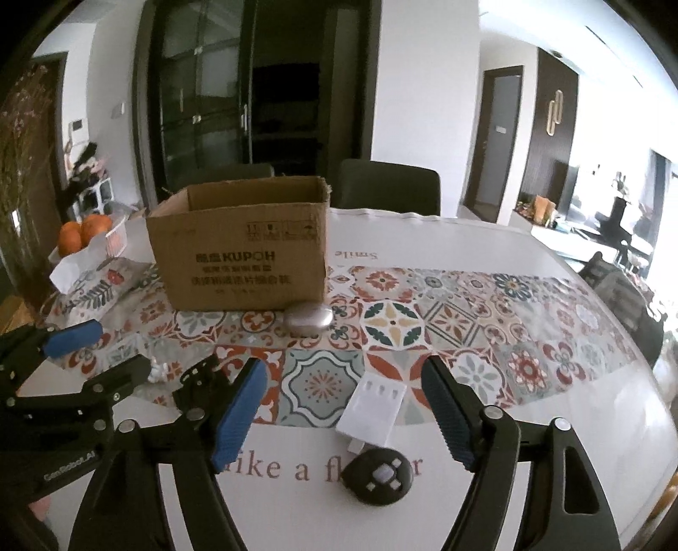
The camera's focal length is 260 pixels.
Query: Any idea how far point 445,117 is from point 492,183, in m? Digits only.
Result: 2.307
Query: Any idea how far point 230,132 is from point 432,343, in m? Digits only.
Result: 1.633
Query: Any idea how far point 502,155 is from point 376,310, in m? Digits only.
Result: 3.544
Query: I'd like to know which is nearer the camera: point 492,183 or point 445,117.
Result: point 445,117
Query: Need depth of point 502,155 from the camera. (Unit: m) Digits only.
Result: 2.622
